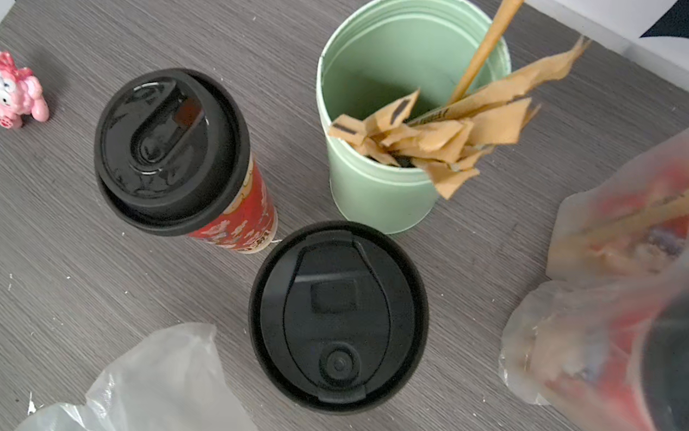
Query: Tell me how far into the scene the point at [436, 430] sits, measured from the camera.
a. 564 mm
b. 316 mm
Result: b
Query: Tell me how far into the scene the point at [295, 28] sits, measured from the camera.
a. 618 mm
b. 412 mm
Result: b
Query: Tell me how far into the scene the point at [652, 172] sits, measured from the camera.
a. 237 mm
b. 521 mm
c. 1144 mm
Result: a
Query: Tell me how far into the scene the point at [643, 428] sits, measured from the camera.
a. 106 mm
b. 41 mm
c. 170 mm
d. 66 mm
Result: c
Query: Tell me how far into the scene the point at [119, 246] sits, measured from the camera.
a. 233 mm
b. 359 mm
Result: b
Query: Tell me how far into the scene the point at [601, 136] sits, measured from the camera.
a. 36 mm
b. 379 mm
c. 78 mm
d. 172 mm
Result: b
